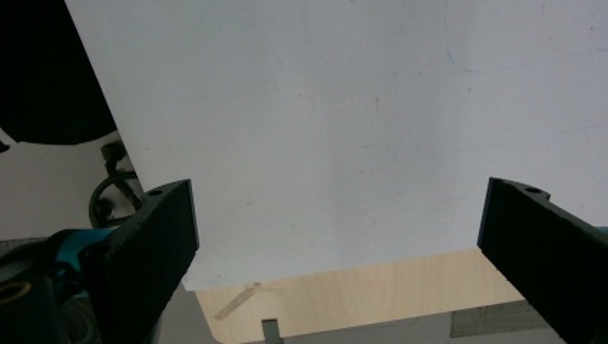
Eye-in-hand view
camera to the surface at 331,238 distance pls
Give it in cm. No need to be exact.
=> 34
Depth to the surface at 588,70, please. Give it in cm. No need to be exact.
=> 28
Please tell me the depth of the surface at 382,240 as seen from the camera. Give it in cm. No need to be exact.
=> 35
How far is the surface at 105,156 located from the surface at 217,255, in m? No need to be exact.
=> 0.77
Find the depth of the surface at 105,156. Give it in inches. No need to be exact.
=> 36
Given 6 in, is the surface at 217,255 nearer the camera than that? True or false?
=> False.
